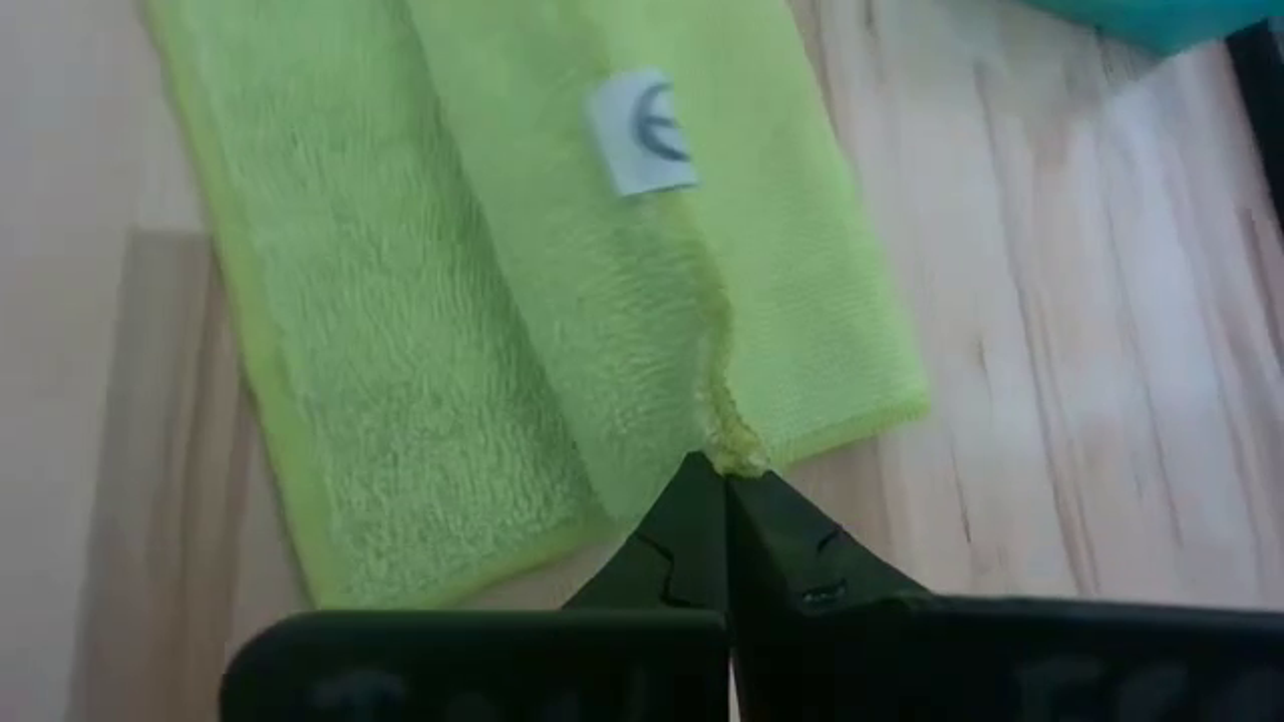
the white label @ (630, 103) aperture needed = 1.5 cm
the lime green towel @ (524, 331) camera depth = 13.5 cm
